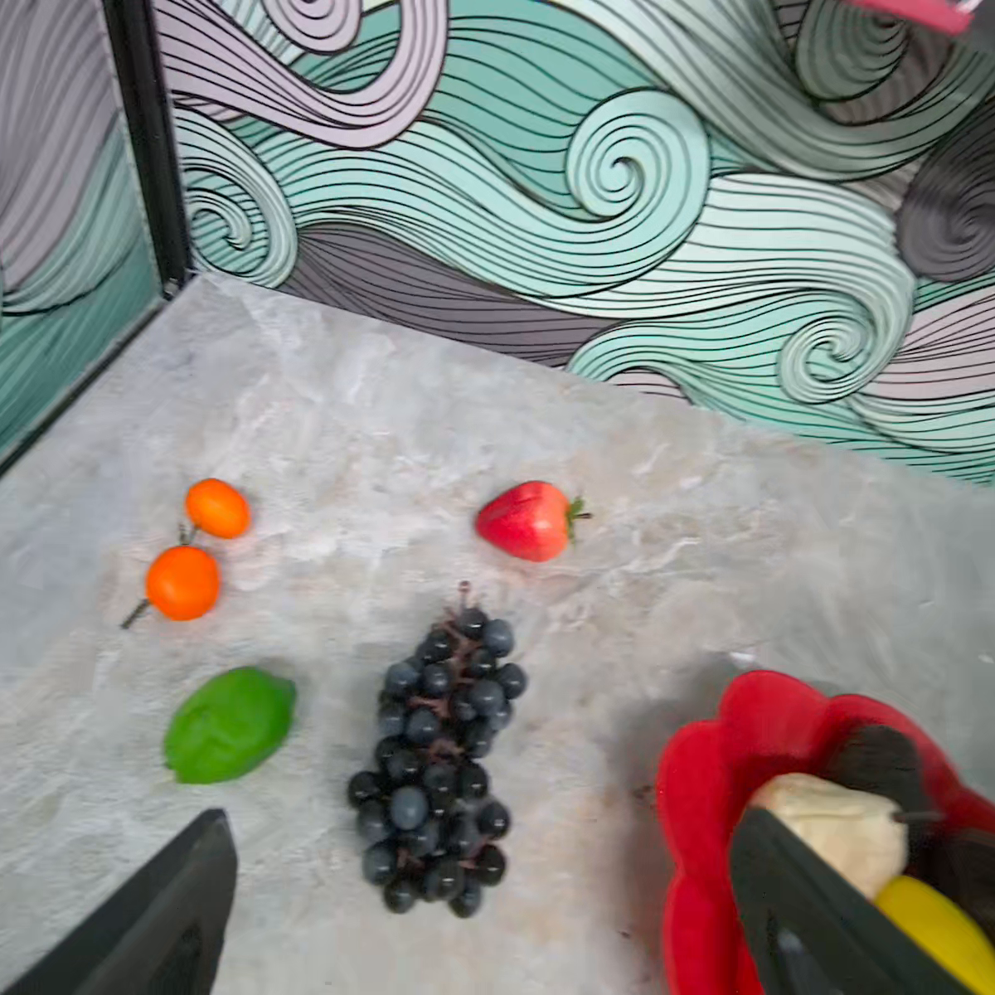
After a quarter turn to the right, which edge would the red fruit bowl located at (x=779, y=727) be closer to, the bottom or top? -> bottom
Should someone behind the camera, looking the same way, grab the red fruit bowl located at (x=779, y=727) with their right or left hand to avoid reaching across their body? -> right
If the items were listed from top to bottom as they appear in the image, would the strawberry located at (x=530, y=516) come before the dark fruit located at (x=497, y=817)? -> yes
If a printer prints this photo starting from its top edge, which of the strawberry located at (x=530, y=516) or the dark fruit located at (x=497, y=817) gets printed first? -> the strawberry
